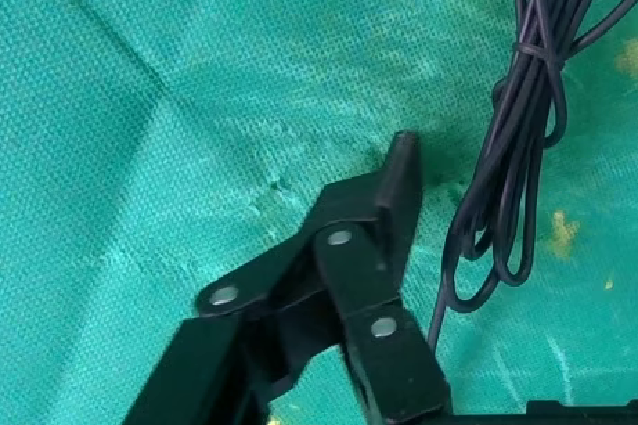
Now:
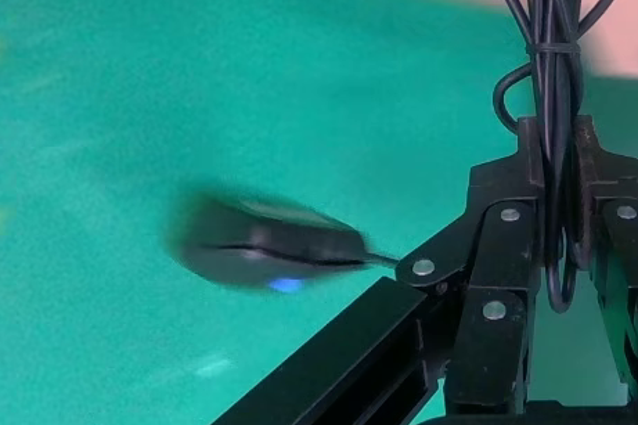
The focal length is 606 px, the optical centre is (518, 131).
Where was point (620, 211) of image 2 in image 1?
on the gripper
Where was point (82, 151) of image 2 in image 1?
[615, 375]
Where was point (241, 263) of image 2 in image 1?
out of view
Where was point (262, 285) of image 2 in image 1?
out of view
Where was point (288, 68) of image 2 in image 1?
out of view
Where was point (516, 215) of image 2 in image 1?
on the gripper
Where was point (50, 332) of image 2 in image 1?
out of view
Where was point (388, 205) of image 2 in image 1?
out of view
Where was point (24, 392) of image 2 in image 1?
out of view
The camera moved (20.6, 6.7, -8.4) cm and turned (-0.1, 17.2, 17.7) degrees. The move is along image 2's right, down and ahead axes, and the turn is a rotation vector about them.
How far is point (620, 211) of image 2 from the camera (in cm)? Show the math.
Same point in image 1: it moves with the camera, so can't triangulate
Depth by eye ≈ 11.5 cm
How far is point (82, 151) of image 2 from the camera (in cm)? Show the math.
Same point in image 1: (615, 375)
Lens distortion: small
Without the rotation = (615, 375) rotated by (0.1, -17.2, -17.7) degrees = (503, 356)
Disparity in x = 503 - 82 = 421 px
Pixels from centre = 503 - 518 = -15 px
Depth = (focal length × move right - pixels from centre × move ahead) / disparity = (606 × 20.6 - (-15) × (-8.4)) / 421 = (12483.6 - 126) / 421 = 12357.6 / 421 = 29.4 cm
